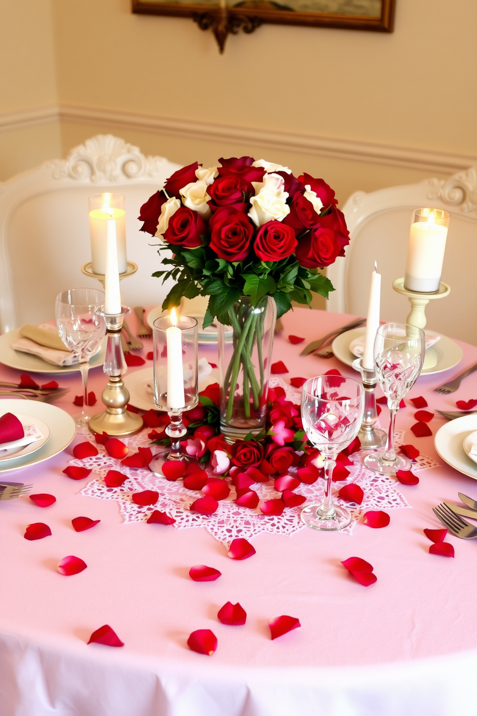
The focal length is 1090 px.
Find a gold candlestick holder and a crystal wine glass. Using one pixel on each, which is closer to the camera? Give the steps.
Gold candlestick holder: at (115, 384), depth ≈ 170.9 cm
Crystal wine glass: at (331, 437), depth ≈ 145.9 cm
Comparison: 145.9 < 170.9
Closer: crystal wine glass
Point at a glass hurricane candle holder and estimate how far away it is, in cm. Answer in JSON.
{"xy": [174, 378], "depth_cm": 153.8}
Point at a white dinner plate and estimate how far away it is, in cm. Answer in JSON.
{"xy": [440, 349], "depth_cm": 201.8}
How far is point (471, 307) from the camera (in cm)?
248.2
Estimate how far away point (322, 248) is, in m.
1.531
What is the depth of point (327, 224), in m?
1.563
